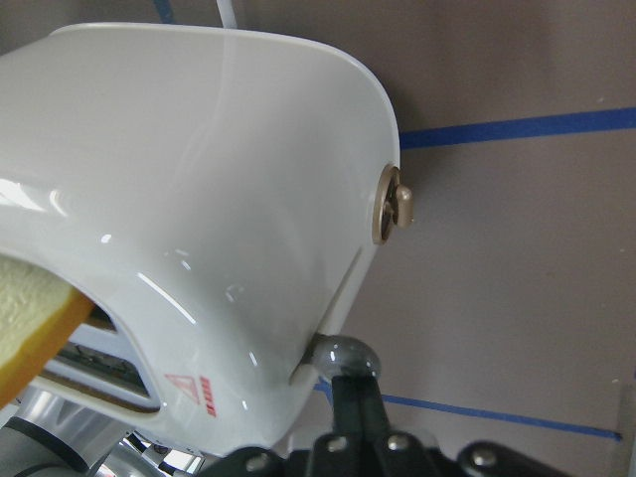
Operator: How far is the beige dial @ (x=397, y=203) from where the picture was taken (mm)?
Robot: 211 millimeters
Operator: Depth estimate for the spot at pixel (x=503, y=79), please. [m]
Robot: 0.214 meters
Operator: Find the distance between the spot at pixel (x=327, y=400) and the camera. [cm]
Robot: 45.1 centimeters
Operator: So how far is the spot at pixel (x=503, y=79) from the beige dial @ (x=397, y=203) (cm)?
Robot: 7.7 centimeters
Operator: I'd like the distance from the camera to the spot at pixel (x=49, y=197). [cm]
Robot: 13.5 centimeters
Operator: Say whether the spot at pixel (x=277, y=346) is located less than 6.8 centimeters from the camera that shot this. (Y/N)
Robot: N
